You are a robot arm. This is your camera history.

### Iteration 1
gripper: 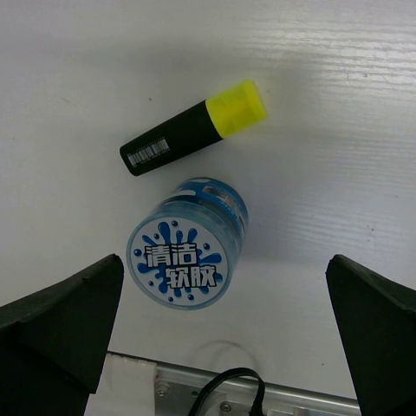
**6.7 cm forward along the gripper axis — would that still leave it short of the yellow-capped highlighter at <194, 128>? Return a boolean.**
True

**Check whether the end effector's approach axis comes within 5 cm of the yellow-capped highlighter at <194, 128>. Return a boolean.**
True


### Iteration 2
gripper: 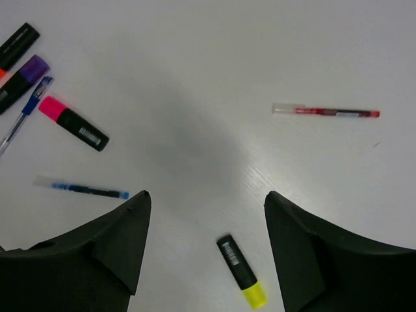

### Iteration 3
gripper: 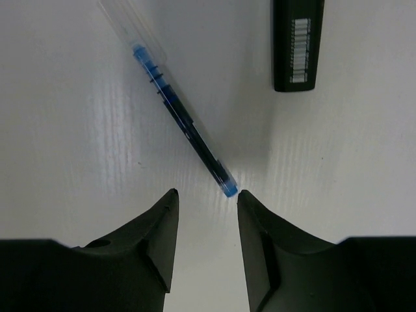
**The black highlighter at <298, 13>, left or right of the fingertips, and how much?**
Right by 4.8 cm

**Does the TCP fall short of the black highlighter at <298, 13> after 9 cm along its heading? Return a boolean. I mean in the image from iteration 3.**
False

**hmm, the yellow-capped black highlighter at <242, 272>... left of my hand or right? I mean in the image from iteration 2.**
Right

